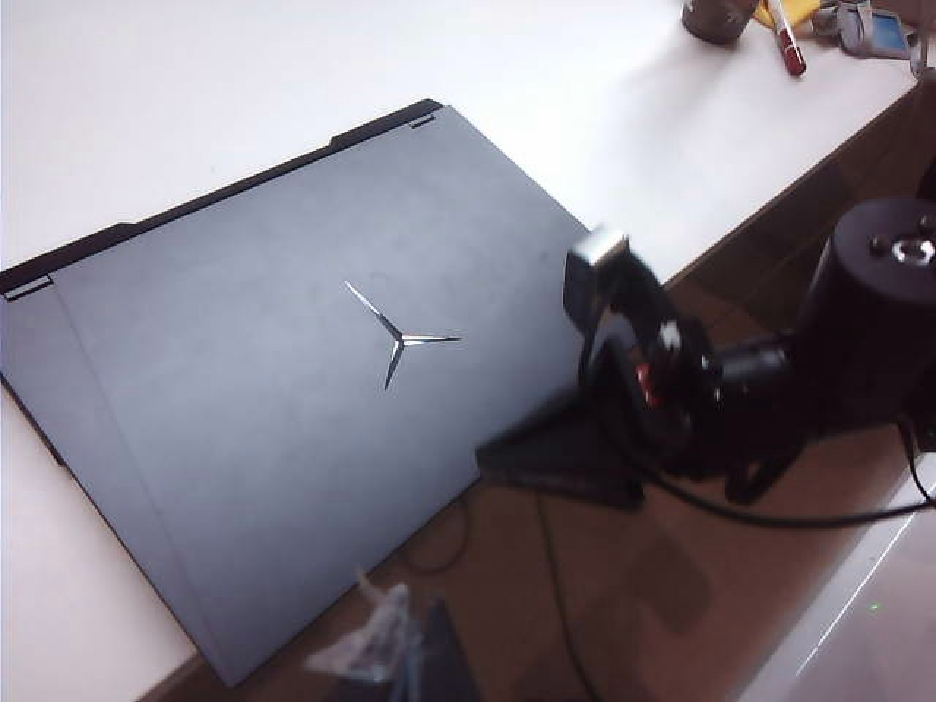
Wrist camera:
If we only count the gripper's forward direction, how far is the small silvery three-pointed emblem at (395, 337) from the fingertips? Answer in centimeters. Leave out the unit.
30
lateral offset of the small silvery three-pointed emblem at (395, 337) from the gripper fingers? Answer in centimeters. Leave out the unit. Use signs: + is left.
5
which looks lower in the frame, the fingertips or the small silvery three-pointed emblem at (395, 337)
the fingertips
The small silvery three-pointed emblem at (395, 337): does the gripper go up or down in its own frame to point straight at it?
down
